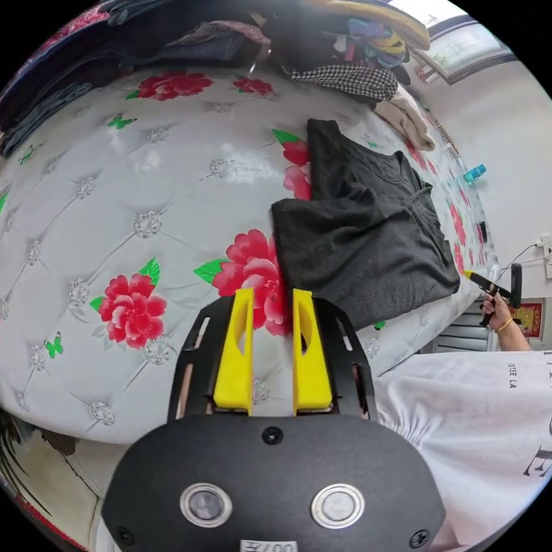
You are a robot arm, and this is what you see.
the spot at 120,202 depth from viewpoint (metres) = 0.247
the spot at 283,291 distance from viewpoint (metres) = 0.328
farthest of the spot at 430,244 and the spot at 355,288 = spot at 430,244
